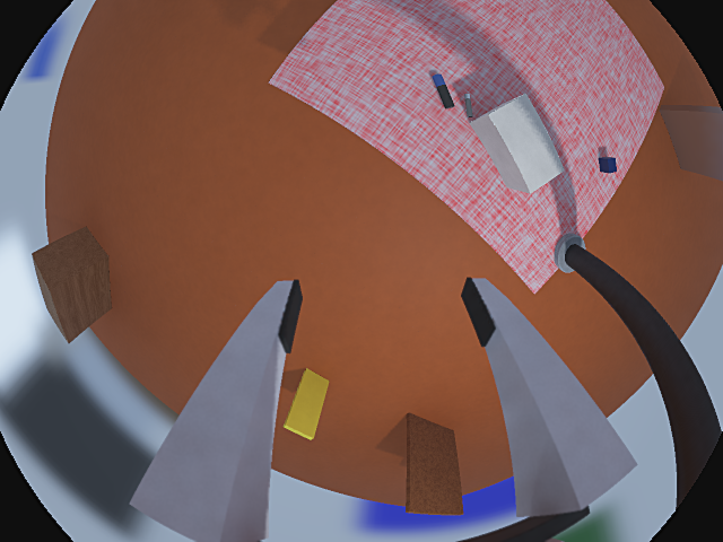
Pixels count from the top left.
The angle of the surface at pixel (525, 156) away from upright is 90°.
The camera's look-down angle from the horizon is 65°.
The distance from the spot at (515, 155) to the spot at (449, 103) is 0.143 metres.
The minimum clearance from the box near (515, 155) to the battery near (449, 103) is 0.039 metres.
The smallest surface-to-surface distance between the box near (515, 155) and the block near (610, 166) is 0.192 metres.
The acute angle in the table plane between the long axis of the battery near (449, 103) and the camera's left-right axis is 69°.
